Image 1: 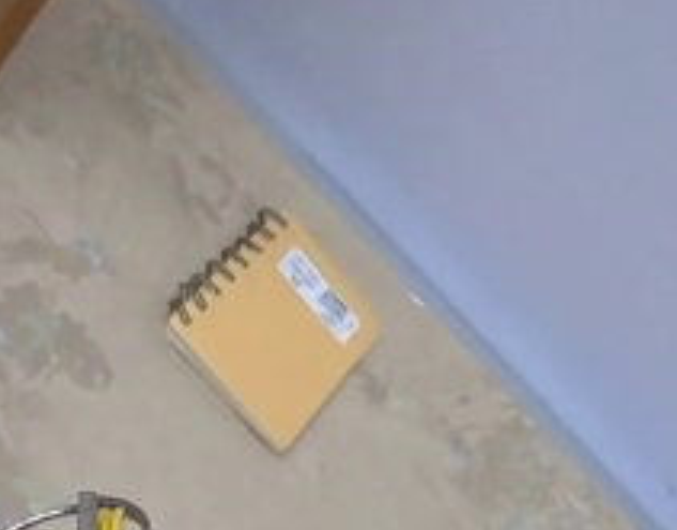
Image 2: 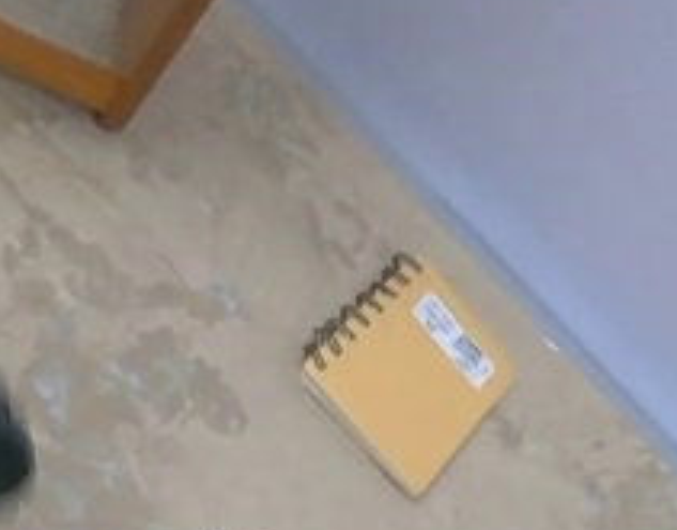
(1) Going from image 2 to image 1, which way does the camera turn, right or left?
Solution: Right.
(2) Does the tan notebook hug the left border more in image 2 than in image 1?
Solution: No.
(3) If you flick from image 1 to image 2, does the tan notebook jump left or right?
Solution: Right.
